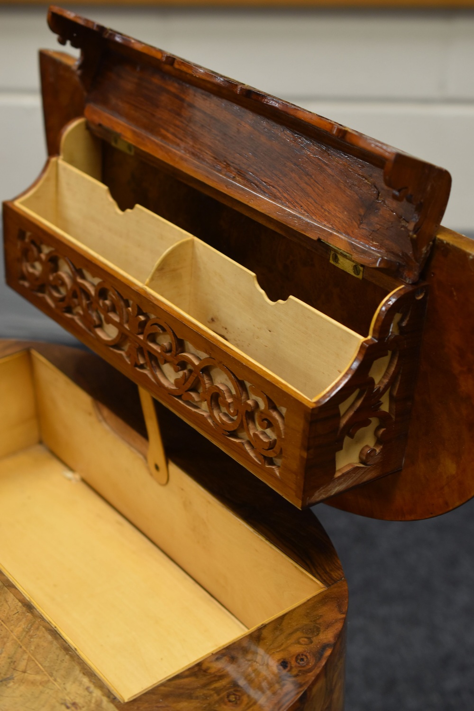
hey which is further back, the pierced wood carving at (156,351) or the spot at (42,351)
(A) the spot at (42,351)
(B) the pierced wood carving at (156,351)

(A) the spot at (42,351)

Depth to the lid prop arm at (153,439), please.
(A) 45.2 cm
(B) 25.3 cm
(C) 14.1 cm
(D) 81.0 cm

(D) 81.0 cm

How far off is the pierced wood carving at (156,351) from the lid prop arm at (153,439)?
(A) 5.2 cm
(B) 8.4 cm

(B) 8.4 cm

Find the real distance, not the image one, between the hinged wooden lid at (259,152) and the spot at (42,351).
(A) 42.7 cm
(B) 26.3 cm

(B) 26.3 cm

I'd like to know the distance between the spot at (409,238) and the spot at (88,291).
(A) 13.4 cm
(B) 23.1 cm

(B) 23.1 cm

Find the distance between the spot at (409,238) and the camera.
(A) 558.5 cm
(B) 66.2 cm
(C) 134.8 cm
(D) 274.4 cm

(B) 66.2 cm

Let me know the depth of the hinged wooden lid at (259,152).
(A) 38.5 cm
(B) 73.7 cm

(B) 73.7 cm

